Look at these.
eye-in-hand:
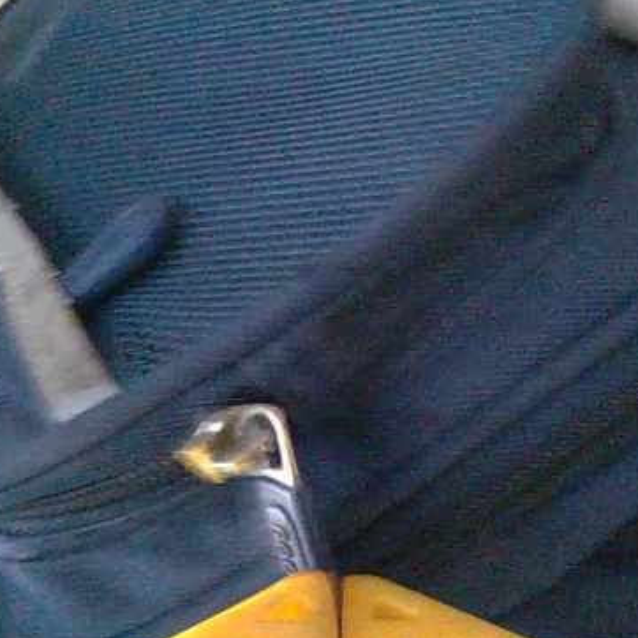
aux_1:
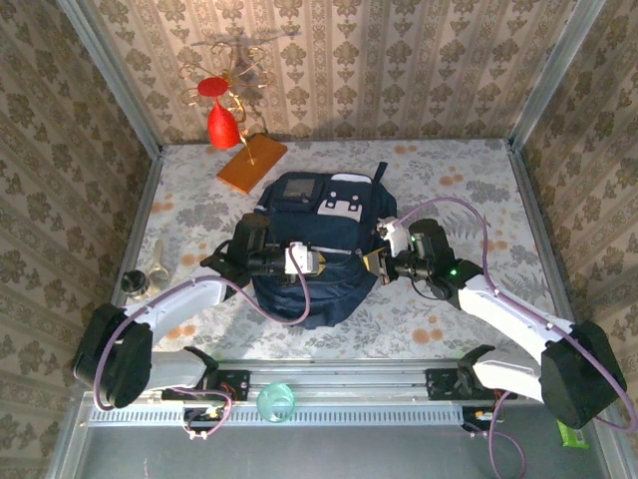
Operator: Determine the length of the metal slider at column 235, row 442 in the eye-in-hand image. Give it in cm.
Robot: I'd say 1.4 cm.
